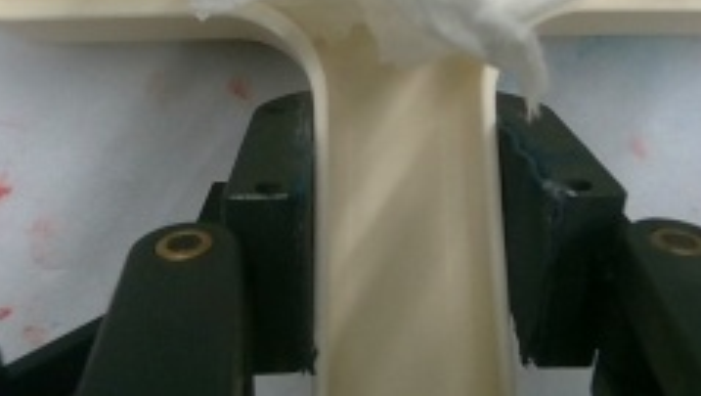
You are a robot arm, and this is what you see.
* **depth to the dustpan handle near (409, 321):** 0.092 m
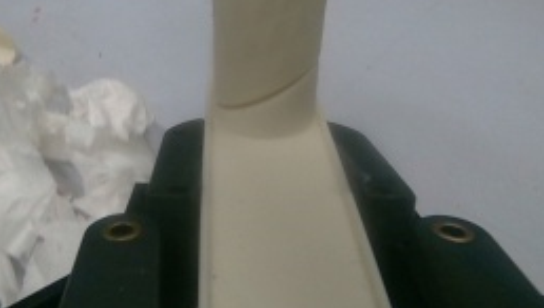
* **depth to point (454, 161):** 0.209 m
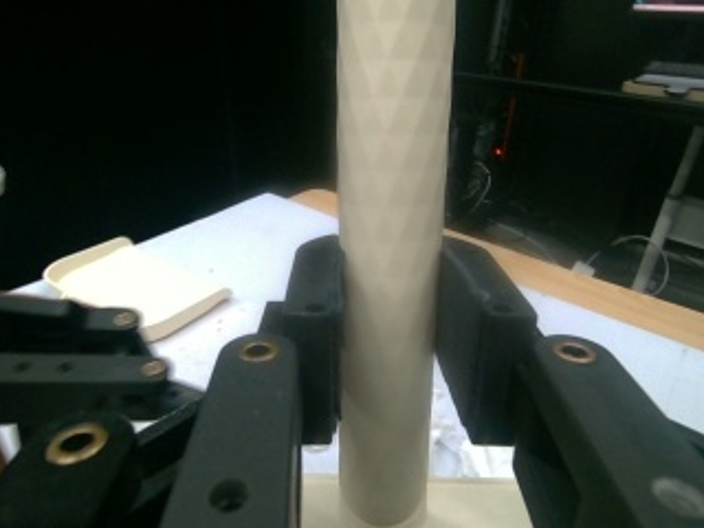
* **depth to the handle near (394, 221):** 0.089 m
